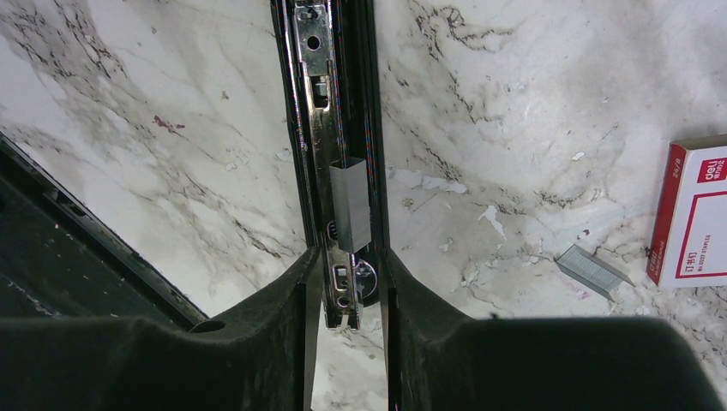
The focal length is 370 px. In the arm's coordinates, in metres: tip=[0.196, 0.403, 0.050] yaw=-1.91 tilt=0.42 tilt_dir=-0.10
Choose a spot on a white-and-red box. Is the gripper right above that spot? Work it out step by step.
White-and-red box: pixel (687, 260)
Going straight down, the gripper lands at: (352, 254)
Offset right in the image ≈ 0.144 m
Offset up in the image ≈ -0.012 m
Image right, in the arm's axes = (cos(yaw), sin(yaw)) = (cos(-1.91), sin(-1.91)) = (-0.333, -0.943)
Image up, in the arm's axes = (-sin(yaw), cos(yaw)) = (0.943, -0.333)
Move = offset right × image right + offset up × image up = 0.144 × (-0.333, -0.943) + (-0.012) × (0.943, -0.333) = (-0.059, -0.132) m
Target = tip + move = (0.196, 0.403) + (-0.059, -0.132) = (0.137, 0.271) m
Distance to move = √((-0.059)² + (-0.132)²) = 0.145 m
Lined up (within 0.02 m)? 0.145 ≥ 0.02, so no
